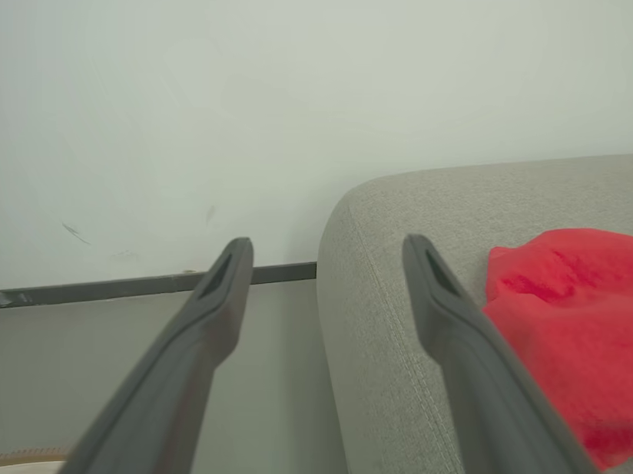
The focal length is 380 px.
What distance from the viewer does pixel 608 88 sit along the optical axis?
70.9 centimetres

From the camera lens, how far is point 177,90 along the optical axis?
638 mm

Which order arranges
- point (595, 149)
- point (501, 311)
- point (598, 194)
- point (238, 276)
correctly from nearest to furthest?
point (238, 276)
point (501, 311)
point (598, 194)
point (595, 149)

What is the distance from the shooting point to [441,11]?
2.021 ft

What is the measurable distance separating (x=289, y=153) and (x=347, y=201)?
0.774 feet

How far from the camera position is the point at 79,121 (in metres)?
0.647

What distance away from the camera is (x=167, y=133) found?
676mm

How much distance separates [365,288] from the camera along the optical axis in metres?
0.395

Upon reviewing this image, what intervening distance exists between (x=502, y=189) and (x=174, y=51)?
52.1cm

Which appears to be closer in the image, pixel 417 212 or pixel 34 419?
pixel 417 212

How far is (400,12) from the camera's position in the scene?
2.006ft

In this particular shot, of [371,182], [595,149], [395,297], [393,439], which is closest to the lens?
[393,439]

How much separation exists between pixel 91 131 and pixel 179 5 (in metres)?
0.259

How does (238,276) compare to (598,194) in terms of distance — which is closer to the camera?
(238,276)

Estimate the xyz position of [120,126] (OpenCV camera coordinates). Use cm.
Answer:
(-33.8, -19.1, 66.0)

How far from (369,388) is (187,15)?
0.582 metres

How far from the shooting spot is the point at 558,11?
630 mm

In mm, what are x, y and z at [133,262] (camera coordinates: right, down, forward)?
(-399, 55, 816)

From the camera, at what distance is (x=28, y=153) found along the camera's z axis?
2.183 feet

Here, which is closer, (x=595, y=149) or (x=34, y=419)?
(x=34, y=419)

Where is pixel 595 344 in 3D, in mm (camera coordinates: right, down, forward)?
(144, 55, 192)

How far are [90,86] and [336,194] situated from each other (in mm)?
464

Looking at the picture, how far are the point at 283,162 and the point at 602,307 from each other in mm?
591
